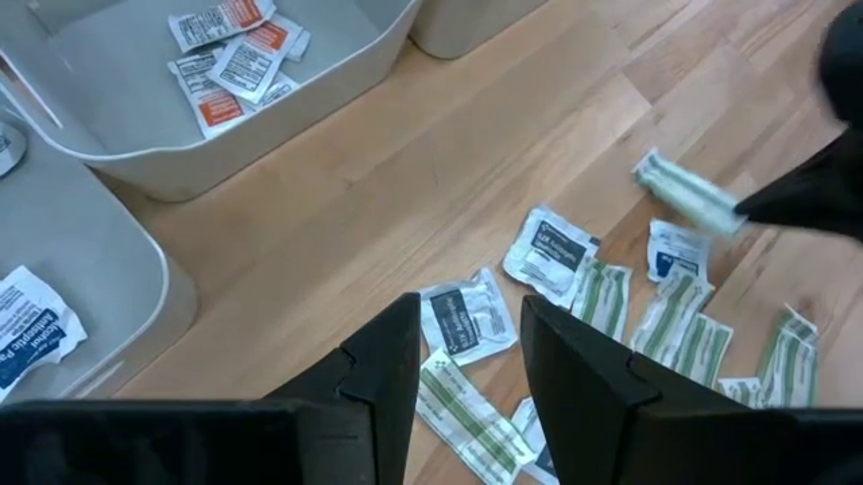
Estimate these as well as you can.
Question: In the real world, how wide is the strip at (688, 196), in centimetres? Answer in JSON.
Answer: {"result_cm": 2.9}

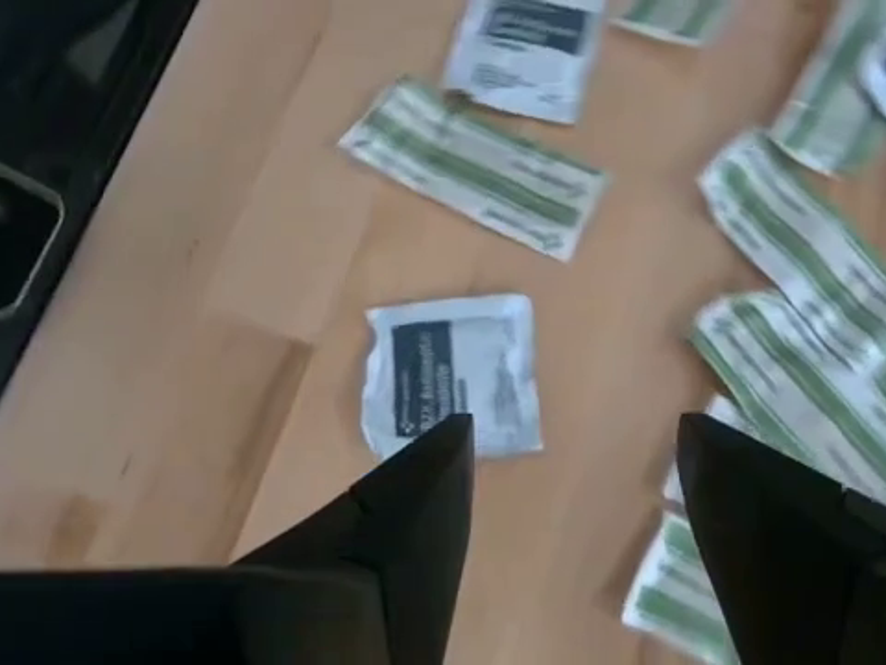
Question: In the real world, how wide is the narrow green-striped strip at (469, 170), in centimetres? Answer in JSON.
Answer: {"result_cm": 3.3}

